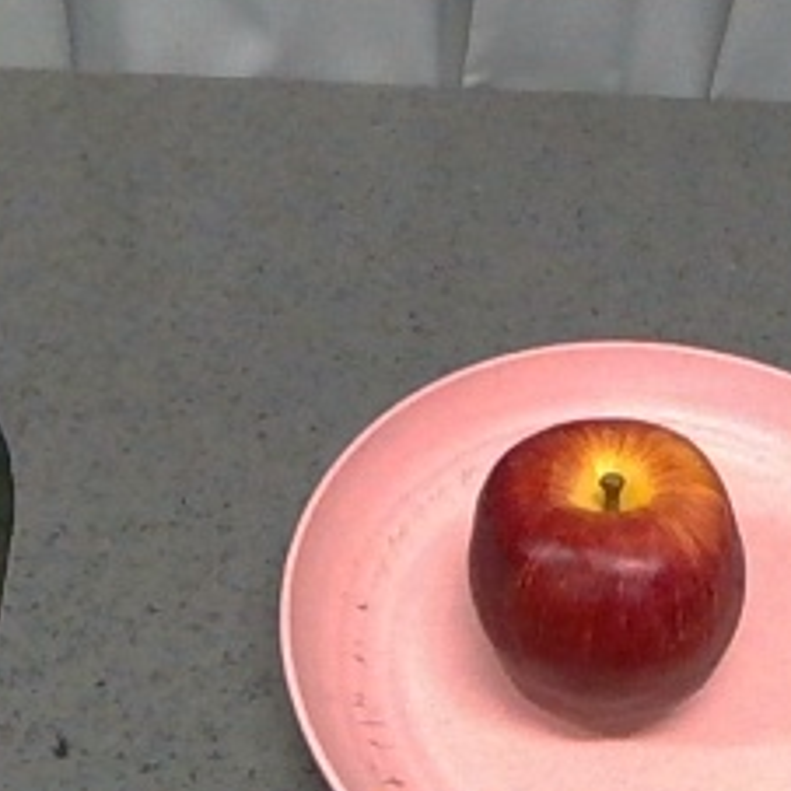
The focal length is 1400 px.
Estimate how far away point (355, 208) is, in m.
0.62
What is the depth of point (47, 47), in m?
0.71
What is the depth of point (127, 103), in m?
0.69
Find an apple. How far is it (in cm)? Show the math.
Pixel: (603, 547)
Edges: (607, 418), (607, 729)
Apparent span = 729 - 418 = 311 px
True span ≈ 8.4 cm
Distance = focal length * true span / apparent span = 1400 * 8.4 / 311 = 37.8 cm
